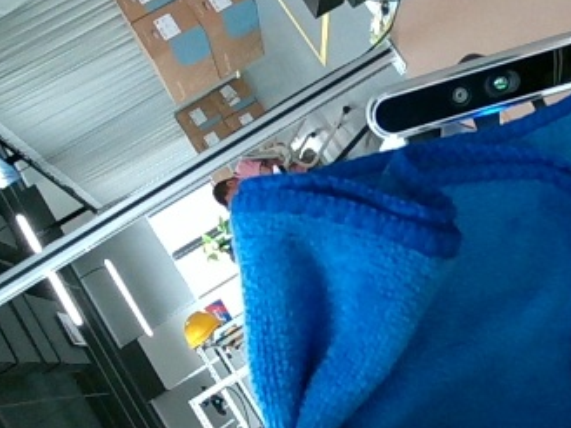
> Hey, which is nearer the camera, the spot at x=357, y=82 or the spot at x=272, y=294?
The spot at x=357, y=82 and the spot at x=272, y=294 differ in depth, and the closer of them is the spot at x=272, y=294.
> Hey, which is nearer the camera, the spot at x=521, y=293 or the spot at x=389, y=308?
The spot at x=521, y=293 and the spot at x=389, y=308 differ in depth, and the closer of them is the spot at x=389, y=308.
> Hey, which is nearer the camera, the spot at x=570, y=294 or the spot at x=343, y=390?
The spot at x=570, y=294 and the spot at x=343, y=390 differ in depth, and the closer of them is the spot at x=343, y=390.
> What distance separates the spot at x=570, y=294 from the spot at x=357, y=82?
The actual distance between the spot at x=570, y=294 and the spot at x=357, y=82 is close to 49.2 inches.
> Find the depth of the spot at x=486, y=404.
Measured from the camera, the spot at x=486, y=404 is 6.3 inches away.
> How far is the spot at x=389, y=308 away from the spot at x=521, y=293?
The distance from the spot at x=389, y=308 to the spot at x=521, y=293 is 1.8 inches.
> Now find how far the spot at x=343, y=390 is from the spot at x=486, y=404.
The distance of the spot at x=486, y=404 from the spot at x=343, y=390 is about 1.6 inches.
